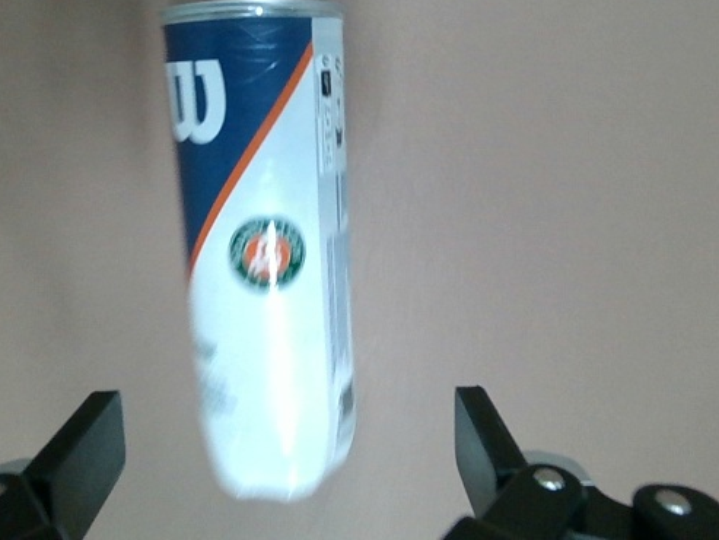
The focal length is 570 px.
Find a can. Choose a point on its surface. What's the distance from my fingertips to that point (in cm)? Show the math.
Where the fingertips would meet: at (290, 397), depth: about 16.4 cm
Can: at (254, 66), depth: about 18.6 cm
Forward = object depth - fingertip depth = 18.6 - 16.4 = 2.2 cm
Right of the fingertips: about -1.3 cm
Down from the fingertips: about -10.1 cm
Straight-line distance = sqrt(forward^2 + right^2 + down^2) = sqrt(2.2^2 + (-1.3)^2 + (-10.1)^2) = 10.4 cm
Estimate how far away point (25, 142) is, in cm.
26.6
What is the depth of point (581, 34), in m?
0.266
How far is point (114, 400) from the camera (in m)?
0.146
